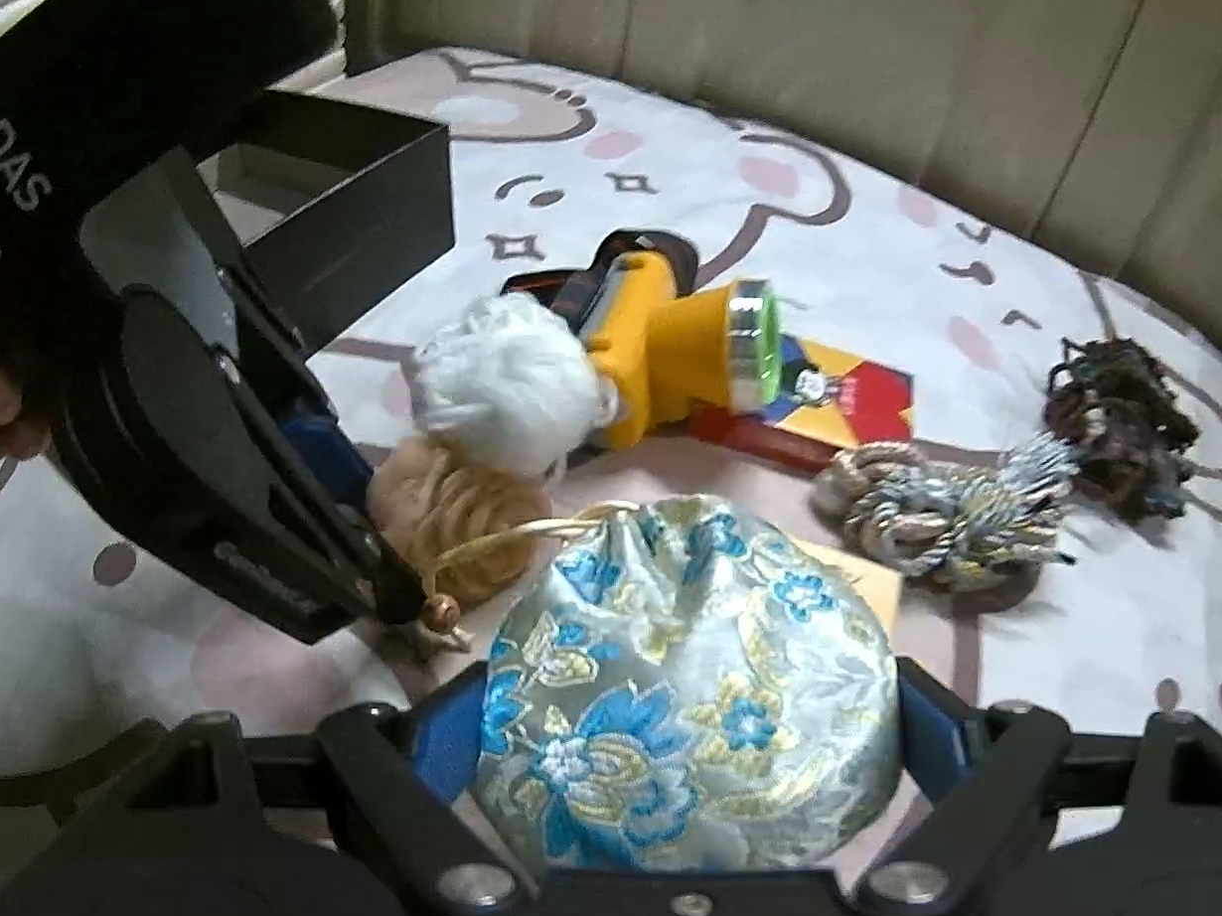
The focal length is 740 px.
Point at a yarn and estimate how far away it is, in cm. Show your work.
Location: (509, 385)
Endpoints: (450, 443), (572, 332)
Apparent span = sqrt((572 - 450)^2 + (443 - 332)^2) = 165 px
Physical span ≈ 5.0 cm
Depth = focal length * physical span / apparent span = 740 * 5.0 / 165 = 22.4 cm
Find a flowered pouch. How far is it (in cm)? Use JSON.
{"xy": [690, 699], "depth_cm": 11.4}
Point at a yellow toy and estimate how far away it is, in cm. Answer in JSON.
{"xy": [669, 354], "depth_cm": 26.3}
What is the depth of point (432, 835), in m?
0.06
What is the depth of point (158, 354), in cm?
10.0
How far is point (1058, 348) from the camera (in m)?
0.40
